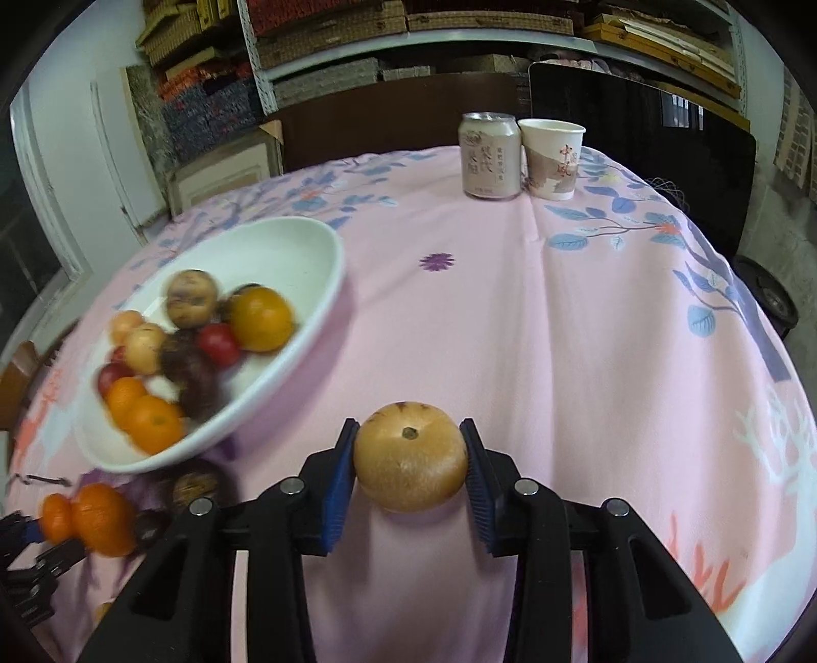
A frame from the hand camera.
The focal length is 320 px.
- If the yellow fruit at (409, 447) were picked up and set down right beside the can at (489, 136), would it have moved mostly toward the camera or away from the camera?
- Away from the camera.
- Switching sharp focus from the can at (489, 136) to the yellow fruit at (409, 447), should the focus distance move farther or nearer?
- Nearer.
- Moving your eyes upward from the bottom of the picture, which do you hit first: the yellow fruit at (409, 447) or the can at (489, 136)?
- The yellow fruit.
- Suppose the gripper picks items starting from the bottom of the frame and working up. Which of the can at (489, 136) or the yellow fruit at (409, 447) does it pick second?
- The can.
